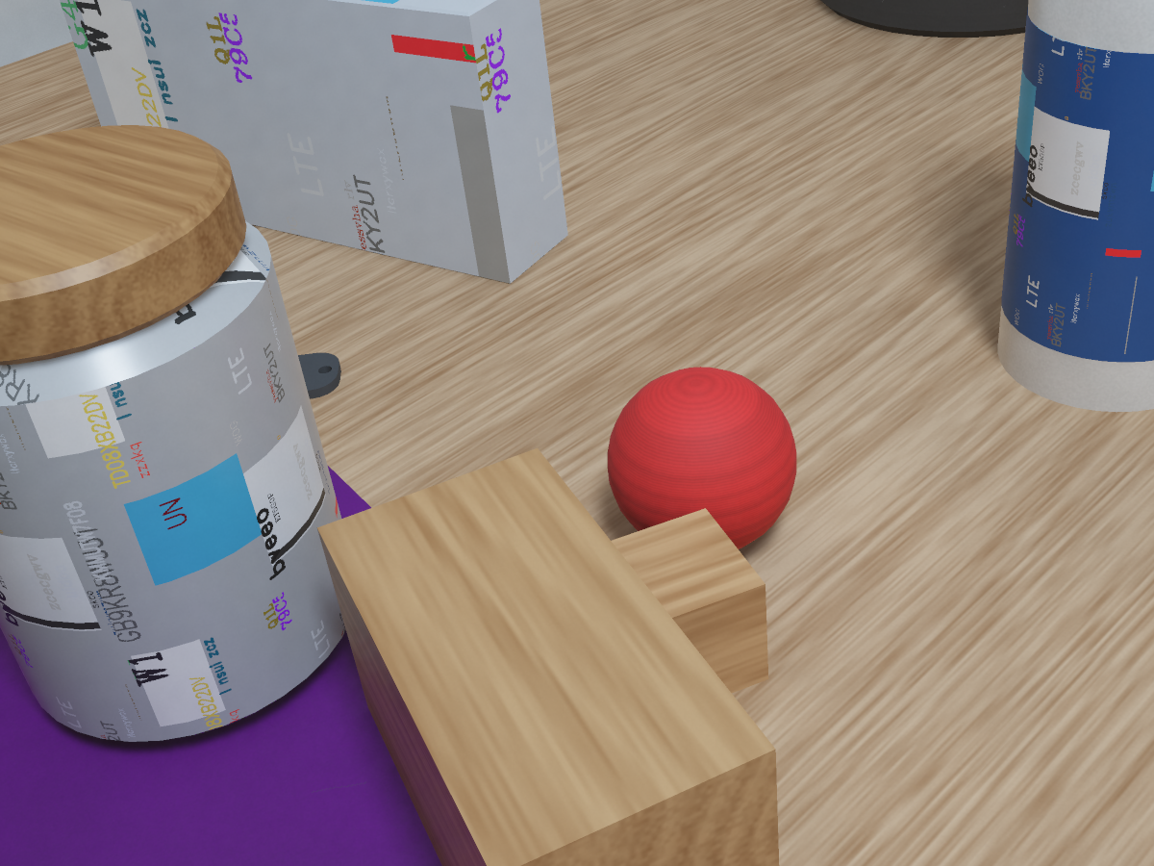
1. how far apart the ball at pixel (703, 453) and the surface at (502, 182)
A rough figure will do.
Approximately 15 centimetres.
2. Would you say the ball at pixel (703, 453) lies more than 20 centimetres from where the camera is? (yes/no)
yes
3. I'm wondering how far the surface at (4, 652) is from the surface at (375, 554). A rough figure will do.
~12 centimetres
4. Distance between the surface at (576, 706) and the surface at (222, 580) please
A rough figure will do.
8 centimetres or so.
